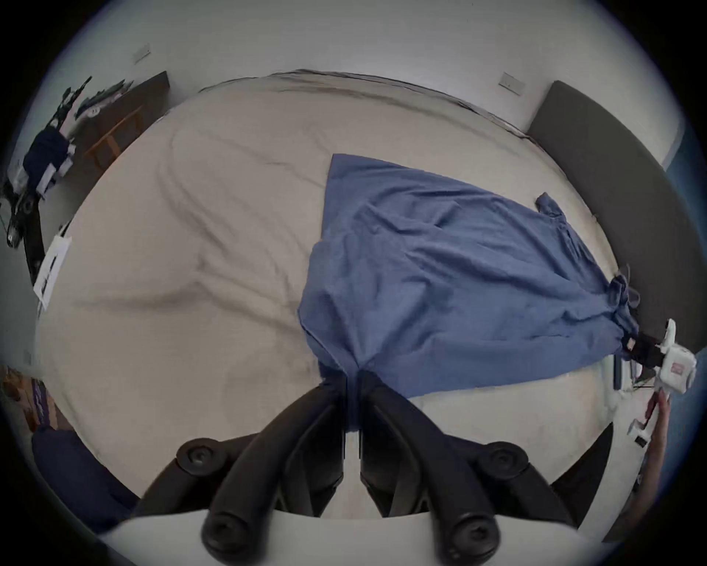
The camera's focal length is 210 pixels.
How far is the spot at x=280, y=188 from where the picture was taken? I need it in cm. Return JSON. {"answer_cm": 25.8}
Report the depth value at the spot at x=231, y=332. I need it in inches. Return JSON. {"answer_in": 6.8}
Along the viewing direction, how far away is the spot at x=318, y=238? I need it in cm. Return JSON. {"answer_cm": 22.6}
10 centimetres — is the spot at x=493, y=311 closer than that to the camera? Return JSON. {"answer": false}
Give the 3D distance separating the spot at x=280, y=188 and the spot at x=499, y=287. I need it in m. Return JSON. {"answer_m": 0.310}
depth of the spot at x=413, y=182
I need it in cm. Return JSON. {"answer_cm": 27.4}
